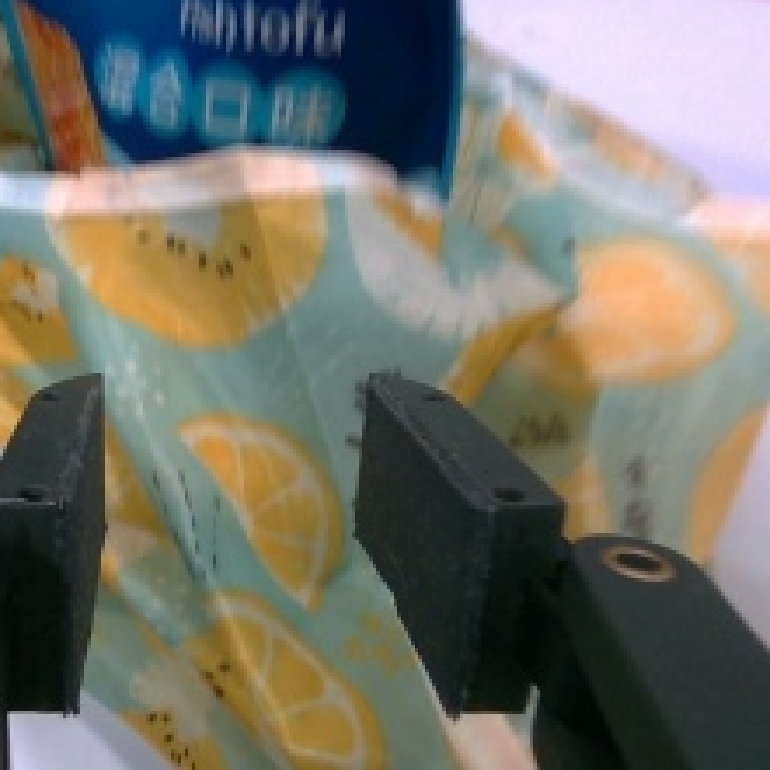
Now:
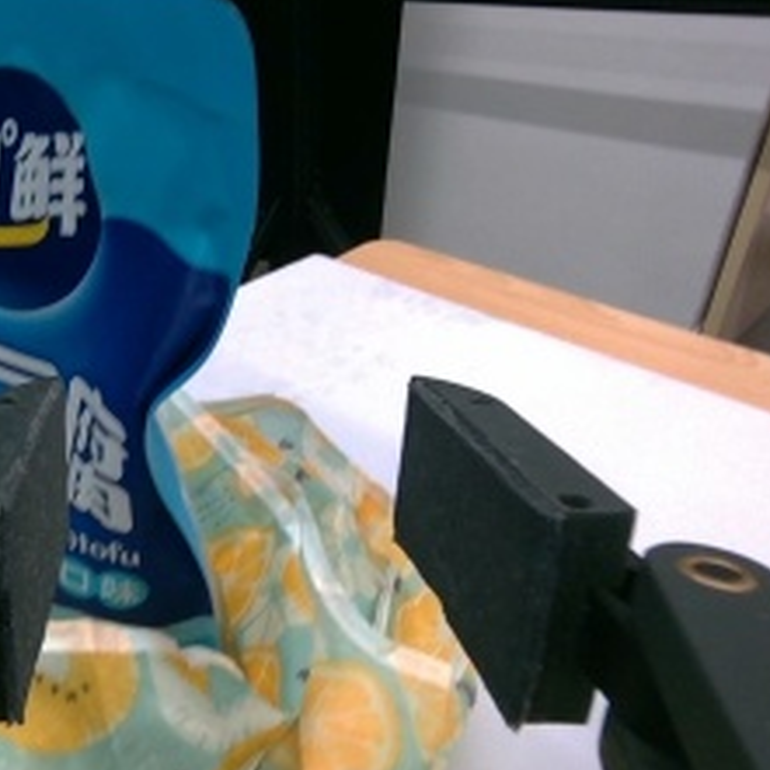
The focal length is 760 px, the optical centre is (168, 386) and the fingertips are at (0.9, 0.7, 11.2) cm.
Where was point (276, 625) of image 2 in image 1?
[500, 202]
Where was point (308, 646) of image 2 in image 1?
[562, 217]
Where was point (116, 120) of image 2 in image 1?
out of view
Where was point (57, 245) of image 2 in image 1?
out of view
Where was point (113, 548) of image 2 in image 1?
[303, 24]
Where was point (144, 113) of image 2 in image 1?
out of view
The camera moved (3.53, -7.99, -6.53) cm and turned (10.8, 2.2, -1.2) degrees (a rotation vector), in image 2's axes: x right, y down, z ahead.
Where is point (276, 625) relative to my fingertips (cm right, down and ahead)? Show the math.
Match in image 1: (500, 202)
Lens distortion: small
Corrected for the turn = (500, 202) rotated by (-10.8, -2.2, 1.2) degrees = (460, 357)
Parallax in y = 357 - 625 = -268 px
Pixels from centre = 357 - 386 = -29 px
Depth = (focal length * move down - pixels from centre * move ahead) / parallax = (760 * (-7.99) - (-29) * (-6.53)) / (-268) = (-6072.4 - 189.37) / (-268) = -6261.77 / (-268) = 23.4 cm
Right of the camera = (x - centre x) * depth / focal length = (276 - 168) * 23.4 / 760 = 3.3 cm
Down from the camera = (y - centre y) * depth / focal length = (625 - 386) * 23.4 / 760 = 7.4 cm
Offset = (right, down, depth) - fingertips = (3.3, 7.4, 23.4) - (0.9, 0.7, 11.2) = (2.4, 6.7, 12.2) cm
If I closed now, would that point be between the fingertips? no
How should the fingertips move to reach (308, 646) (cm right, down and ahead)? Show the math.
Match in image 1: (562, 217)
Lens distortion: small
Corrected for the turn = (562, 217) rotated by (-10.8, -2.2, 1.2) degrees = (519, 372)
Parallax in y = 372 - 646 = -274 px
Pixels from centre = 372 - 386 = -14 px
Depth = (focal length * move down - pixels from centre * move ahead) / parallax = (760 * (-7.99) - (-14) * (-6.53)) / (-274) = (-6072.4 - 91.42) / (-274) = -6163.82 / (-274) = 22.5 cm
Right of the camera = (x - centre x) * depth / focal length = (308 - 168) * 22.5 / 760 = 4.1 cm
Down from the camera = (y - centre y) * depth / focal length = (646 - 386) * 22.5 / 760 = 7.7 cm
Offset = (right, down, depth) - fingertips = (4.1, 7.7, 22.5) - (0.9, 0.7, 11.2) = (3.2, 7.0, 11.3) cm
If I closed now, would that point be between the fingertips? no
